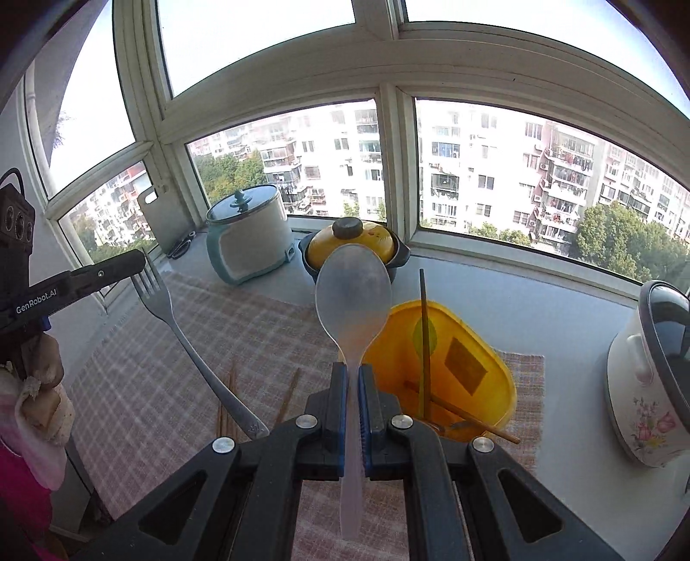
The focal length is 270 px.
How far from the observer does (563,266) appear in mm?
418

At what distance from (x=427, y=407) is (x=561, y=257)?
46.3 centimetres

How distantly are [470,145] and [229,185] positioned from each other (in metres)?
0.656

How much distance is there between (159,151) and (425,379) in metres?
0.923

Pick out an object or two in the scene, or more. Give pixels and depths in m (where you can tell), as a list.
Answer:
- metal fork [190,345]
- yellow utensil bin [479,367]: 0.215 m
- translucent white spoon [354,298]: 0.143 m
- checked cloth [224,328]: 0.451 m
- floral white cooker [651,380]

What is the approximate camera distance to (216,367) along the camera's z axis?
1.279ft

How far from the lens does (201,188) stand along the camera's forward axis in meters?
0.731

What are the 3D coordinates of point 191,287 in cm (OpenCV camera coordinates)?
(-37.8, -3.1, 56.2)

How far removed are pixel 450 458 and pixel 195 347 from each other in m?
0.478

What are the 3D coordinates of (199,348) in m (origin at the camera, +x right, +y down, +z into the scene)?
(-0.268, 0.087, 0.423)

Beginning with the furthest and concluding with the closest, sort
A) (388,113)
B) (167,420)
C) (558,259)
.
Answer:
1. (558,259)
2. (388,113)
3. (167,420)

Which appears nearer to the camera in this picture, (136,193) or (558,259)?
(558,259)

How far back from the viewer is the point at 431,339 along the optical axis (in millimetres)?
252

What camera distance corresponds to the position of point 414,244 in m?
0.541

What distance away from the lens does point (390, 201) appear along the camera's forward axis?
1.633ft

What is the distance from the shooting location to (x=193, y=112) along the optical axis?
1.530 feet

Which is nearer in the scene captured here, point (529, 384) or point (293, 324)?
point (529, 384)

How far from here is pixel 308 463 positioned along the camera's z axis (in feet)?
0.214
